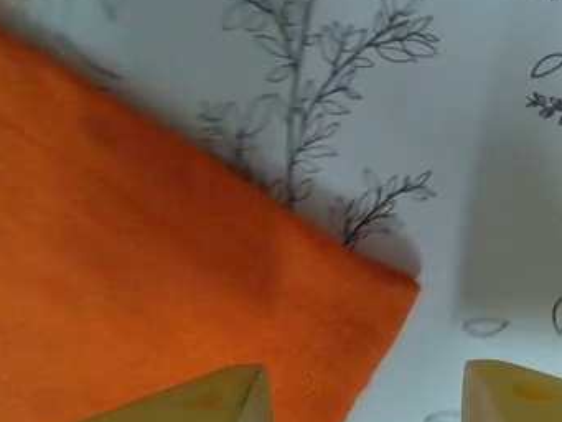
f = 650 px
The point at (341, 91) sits 3.7 inches from the camera.
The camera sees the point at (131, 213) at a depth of 4.4 inches.
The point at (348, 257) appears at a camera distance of 4.1 inches.
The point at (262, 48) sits 3.8 inches from the camera.
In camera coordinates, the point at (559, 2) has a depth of 3.1 inches.
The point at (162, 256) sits 4.5 inches from the camera.
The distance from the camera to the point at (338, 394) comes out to 4.5 inches.
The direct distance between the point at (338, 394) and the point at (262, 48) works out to 2.4 inches.
